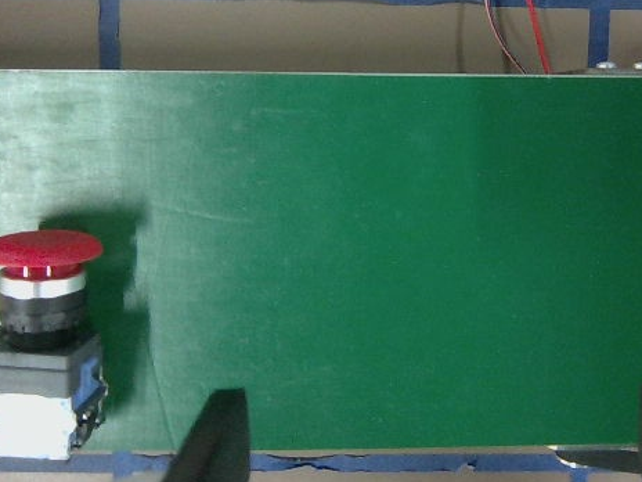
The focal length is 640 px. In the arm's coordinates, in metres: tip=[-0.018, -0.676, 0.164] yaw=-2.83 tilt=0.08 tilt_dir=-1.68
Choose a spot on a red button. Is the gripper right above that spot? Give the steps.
Red button: at (36, 340)
Spot straight below the gripper: (414, 303)
Offset right in the image ≈ -0.138 m
Offset up in the image ≈ -0.006 m
Image right, in the arm's axes = (cos(yaw), sin(yaw)) = (cos(-2.83), sin(-2.83)) = (-0.952, -0.307)
Image up, in the arm's axes = (-sin(yaw), cos(yaw)) = (0.307, -0.952)
Move = offset right * image right + offset up * image up = -0.138 * (-0.952, -0.307) + (-0.006) * (0.307, -0.952) = (0.130, 0.048) m
Goal = tip + move = (-0.018, -0.676) + (0.130, 0.048) = (0.112, -0.628) m
Length of the move = sqrt(0.130^2 + 0.048^2) = 0.139 m
Lined up (within 0.02 m)? 0.139 >= 0.02, so no
